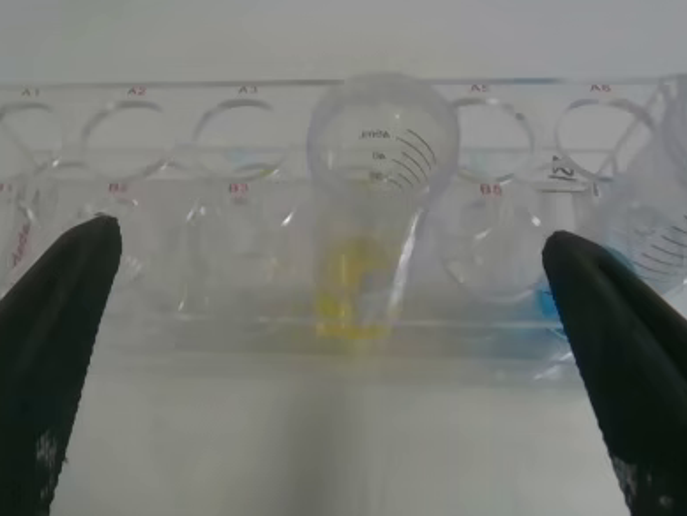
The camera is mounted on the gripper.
[INFO] larger camera distance the surface at (668, 506) or the surface at (684, 189): the surface at (684, 189)
[INFO] distance camera to the surface at (142, 361): 22 centimetres
[INFO] the surface at (581, 393) / the surface at (601, 15) distance: 19 centimetres
[INFO] the surface at (581, 393) distance from lens: 22 centimetres
[INFO] depth of the surface at (601, 15): 30 centimetres
[INFO] the surface at (248, 513) z distance from camera: 20 centimetres
[INFO] sensor-to-surface at (514, 46) distance: 29 centimetres
